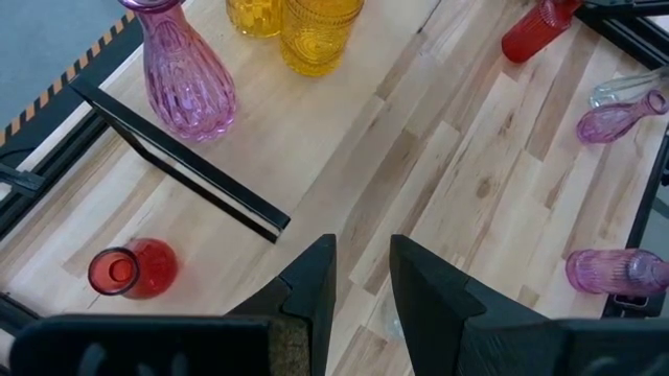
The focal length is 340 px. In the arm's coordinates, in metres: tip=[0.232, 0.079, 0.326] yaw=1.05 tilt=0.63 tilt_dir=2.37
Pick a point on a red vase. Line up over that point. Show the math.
Red vase: at (133, 269)
Where the gripper would land: (300, 272)
Error right in the image: about -0.162 m
Error up in the image: about 0.001 m
Image right, in the arm's axes = (cos(yaw), sin(yaw)) = (cos(1.05), sin(1.05)) = (0.498, 0.867)
Image up, in the arm's axes = (-sin(yaw), cos(yaw)) = (-0.867, 0.498)
Move = error right * image right + error up * image up = -0.162 * (0.498, 0.867) + 0.001 * (-0.867, 0.498) = (-0.082, -0.140) m
Target = tip + move = (0.232, 0.079) + (-0.082, -0.140) = (0.150, -0.061) m
Distance to move = sqrt((-0.082)^2 + (-0.140)^2) = 0.162 m
Lined up to begin with (within 0.02 m)? 0.162 >= 0.02, so no
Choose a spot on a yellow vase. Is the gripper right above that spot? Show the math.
Yellow vase: at (317, 20)
Where the gripper would land: (300, 272)
Error right in the image: about -0.006 m (measured in the arm's xy plane; from this camera angle, the point appears right of the landing spot)
Error up in the image: about 0.187 m
Image right, in the arm's axes = (cos(yaw), sin(yaw)) = (cos(1.05), sin(1.05)) = (0.498, 0.867)
Image up, in the arm's axes = (-sin(yaw), cos(yaw)) = (-0.867, 0.498)
Move = error right * image right + error up * image up = -0.006 * (0.498, 0.867) + 0.187 * (-0.867, 0.498) = (-0.165, 0.088) m
Target = tip + move = (0.232, 0.079) + (-0.165, 0.088) = (0.067, 0.167) m
Distance to move = sqrt((-0.165)^2 + 0.088^2) = 0.187 m
Lined up (within 0.02 m)? 0.187 >= 0.02, so no
